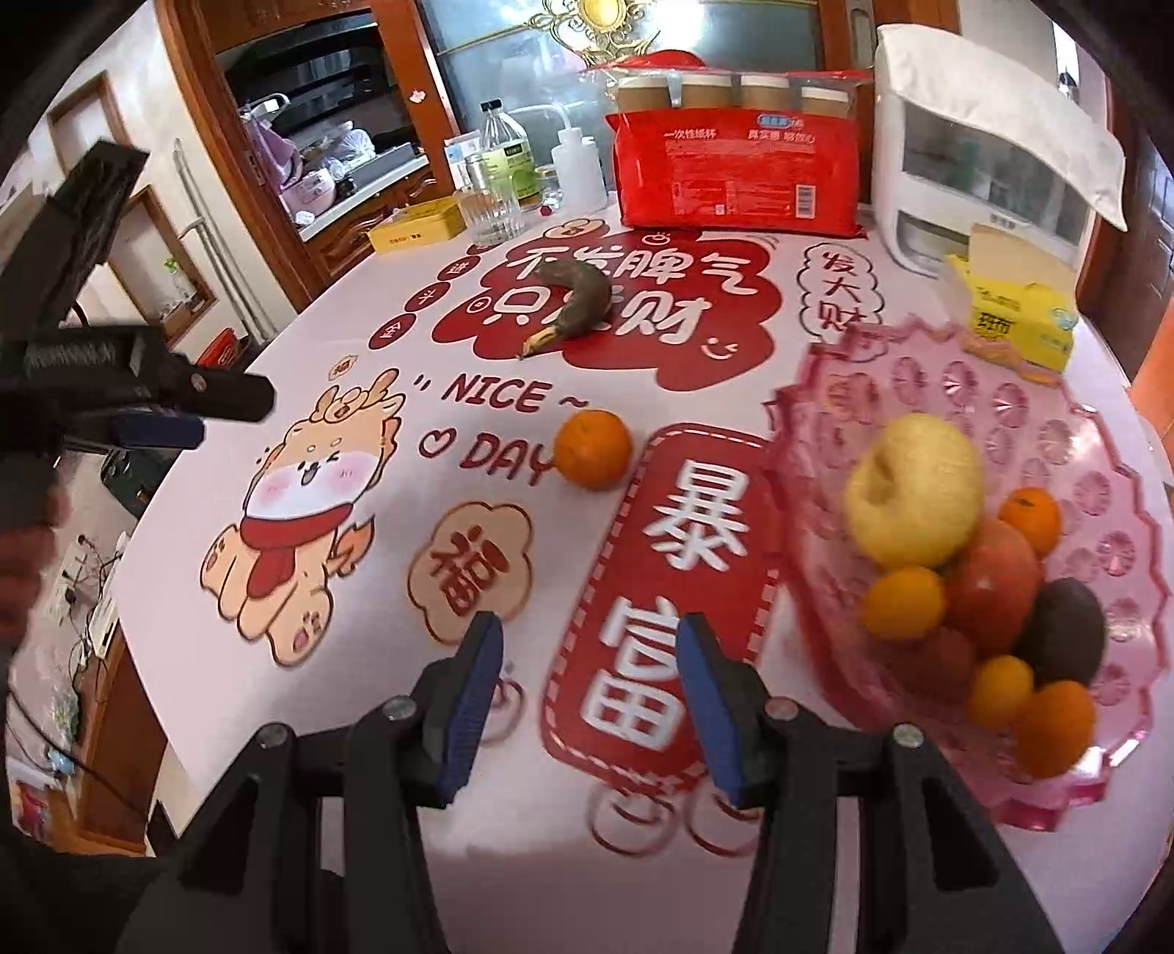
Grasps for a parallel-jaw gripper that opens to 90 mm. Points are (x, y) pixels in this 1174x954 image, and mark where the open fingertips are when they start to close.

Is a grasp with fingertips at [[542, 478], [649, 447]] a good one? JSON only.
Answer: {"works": true}

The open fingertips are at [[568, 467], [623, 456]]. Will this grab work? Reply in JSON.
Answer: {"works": false, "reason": "too_narrow"}

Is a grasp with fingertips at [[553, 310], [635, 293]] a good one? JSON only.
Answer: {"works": true}

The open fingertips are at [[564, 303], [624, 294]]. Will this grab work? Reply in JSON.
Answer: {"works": true}

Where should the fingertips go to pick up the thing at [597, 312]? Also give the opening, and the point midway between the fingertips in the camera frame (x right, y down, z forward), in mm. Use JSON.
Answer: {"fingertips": [[555, 302], [632, 295]], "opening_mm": 71, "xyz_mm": [5, -185, 371]}

